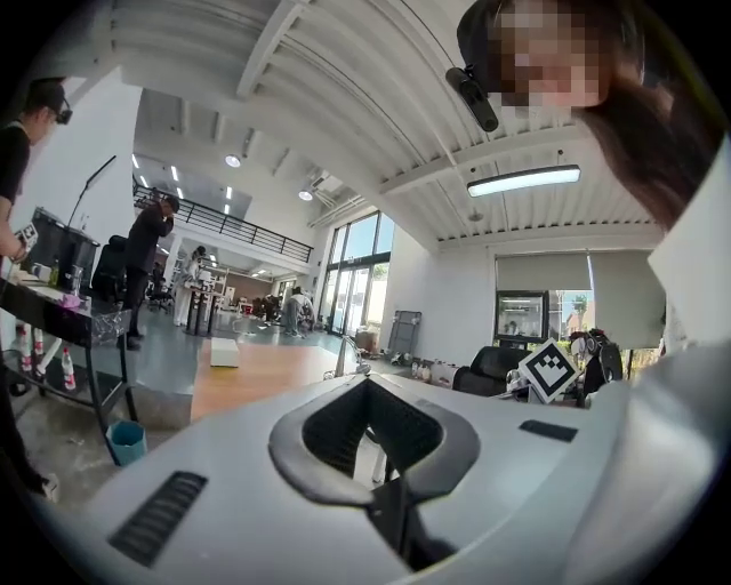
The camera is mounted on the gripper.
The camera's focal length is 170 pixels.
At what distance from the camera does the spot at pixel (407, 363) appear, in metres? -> about 3.162 metres
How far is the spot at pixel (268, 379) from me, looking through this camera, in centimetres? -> about 67.5 centimetres
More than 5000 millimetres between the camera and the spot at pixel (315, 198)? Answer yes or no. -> yes
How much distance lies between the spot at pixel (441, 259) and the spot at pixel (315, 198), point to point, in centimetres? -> about 630.0 centimetres
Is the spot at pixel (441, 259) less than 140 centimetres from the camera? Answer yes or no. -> no
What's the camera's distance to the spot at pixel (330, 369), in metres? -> about 1.026 metres
